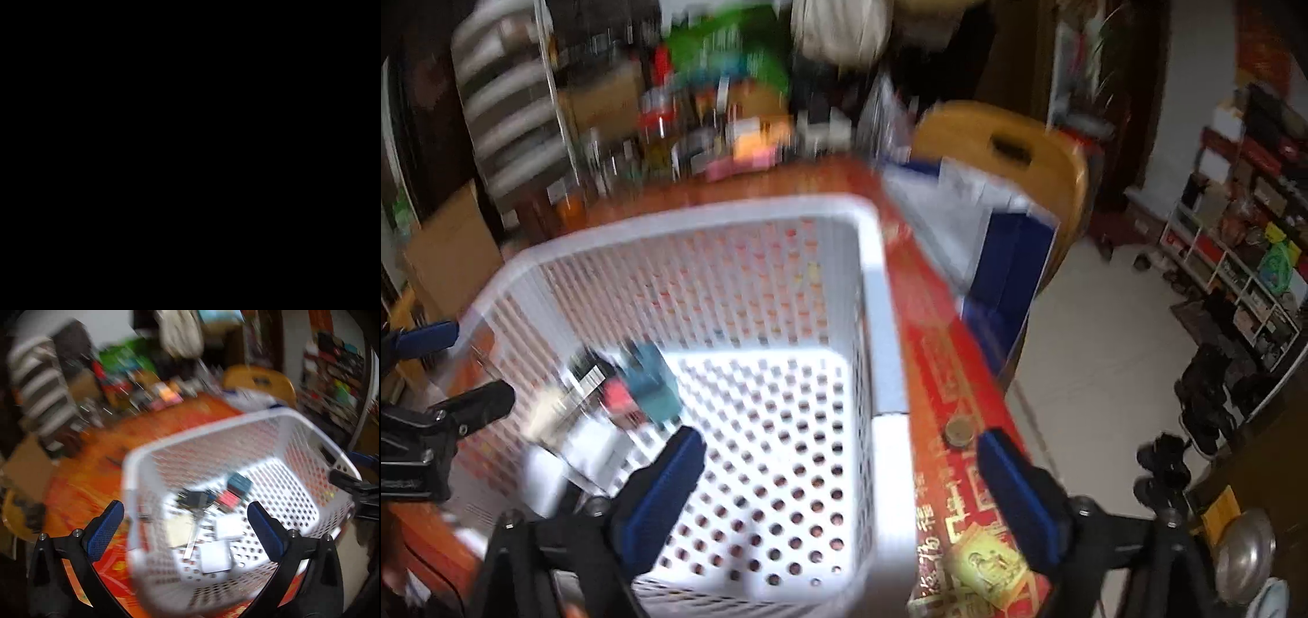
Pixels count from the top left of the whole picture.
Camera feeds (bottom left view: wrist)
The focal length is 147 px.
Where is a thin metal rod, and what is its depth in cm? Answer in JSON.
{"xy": [192, 545], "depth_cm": 20.7}
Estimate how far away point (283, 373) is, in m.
2.065
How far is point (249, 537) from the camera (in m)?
0.199
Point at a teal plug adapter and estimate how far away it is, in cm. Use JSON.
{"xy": [239, 484], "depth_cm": 22.2}
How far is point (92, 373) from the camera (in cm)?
73.7
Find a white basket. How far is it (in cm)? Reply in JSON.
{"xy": [132, 461], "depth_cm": 20.5}
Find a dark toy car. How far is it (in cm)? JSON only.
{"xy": [194, 499], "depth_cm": 25.4}
